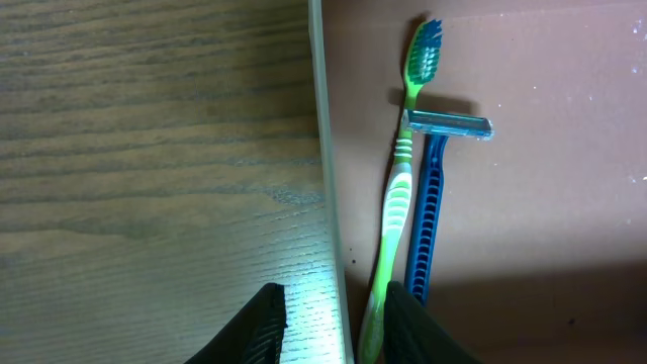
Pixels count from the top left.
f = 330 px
[request] Tell me whether the toothbrush at pixel 421,65 is above or below the gripper axis in the wrist view, and how far. Measure in inches.
[reply] up by 2.1in
[request] The toothbrush at pixel 421,65 sideways from the fingers: how far in inches?
[reply] right by 1.8in
[request] What forward advance puts the fingertips level with the toothbrush at pixel 421,65 in inches?
[reply] approximately 3.8in
